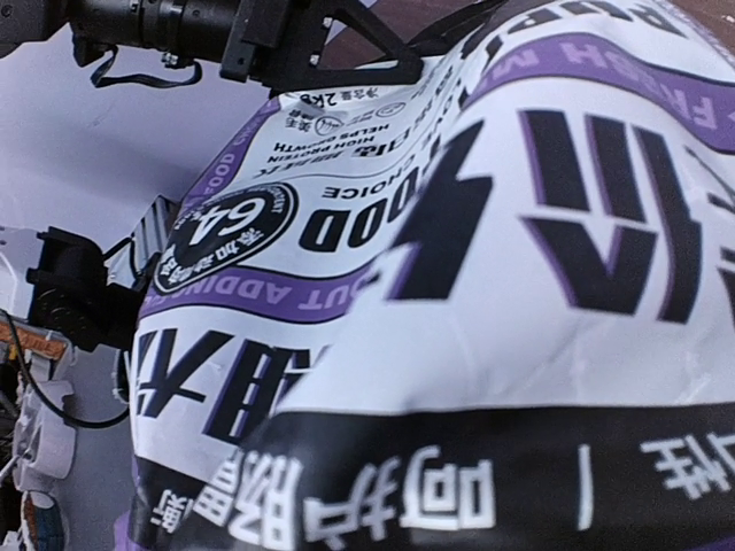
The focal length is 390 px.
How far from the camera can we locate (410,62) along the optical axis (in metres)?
0.196

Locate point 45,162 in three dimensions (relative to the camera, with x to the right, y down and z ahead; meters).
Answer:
(-0.423, -0.142, 0.364)

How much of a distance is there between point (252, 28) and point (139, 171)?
1.344ft

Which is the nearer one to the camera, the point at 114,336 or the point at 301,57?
the point at 301,57

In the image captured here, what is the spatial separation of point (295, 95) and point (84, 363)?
51.7 cm

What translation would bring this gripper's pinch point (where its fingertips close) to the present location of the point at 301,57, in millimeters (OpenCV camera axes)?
(-38, -162, 80)

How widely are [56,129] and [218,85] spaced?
8.66 inches

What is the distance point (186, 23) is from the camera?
0.504ft

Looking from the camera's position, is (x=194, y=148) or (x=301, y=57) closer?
(x=301, y=57)

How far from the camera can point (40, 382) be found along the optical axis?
0.434m

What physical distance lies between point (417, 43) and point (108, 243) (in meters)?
0.532

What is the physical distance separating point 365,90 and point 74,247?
28.3 centimetres

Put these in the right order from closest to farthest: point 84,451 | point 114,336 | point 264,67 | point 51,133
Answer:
point 264,67 → point 114,336 → point 51,133 → point 84,451

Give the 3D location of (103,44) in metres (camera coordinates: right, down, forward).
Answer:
(-0.155, -0.131, 0.159)

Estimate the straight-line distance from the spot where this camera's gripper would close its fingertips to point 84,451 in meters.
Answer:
0.531

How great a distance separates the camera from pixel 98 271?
0.287 meters

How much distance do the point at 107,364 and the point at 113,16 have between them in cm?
42.3

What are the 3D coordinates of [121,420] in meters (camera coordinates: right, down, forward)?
(-0.286, 0.167, 0.356)

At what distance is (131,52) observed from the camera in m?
0.345

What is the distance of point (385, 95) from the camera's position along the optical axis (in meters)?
0.199

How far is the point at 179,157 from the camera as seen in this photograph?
469 mm

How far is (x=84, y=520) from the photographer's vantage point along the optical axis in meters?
0.348

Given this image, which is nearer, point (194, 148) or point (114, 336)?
point (114, 336)

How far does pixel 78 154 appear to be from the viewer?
387 mm

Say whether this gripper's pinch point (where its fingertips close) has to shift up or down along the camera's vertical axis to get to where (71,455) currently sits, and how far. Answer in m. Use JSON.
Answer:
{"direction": "down", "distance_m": 0.209}

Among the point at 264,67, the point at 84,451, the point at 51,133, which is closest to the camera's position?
the point at 264,67
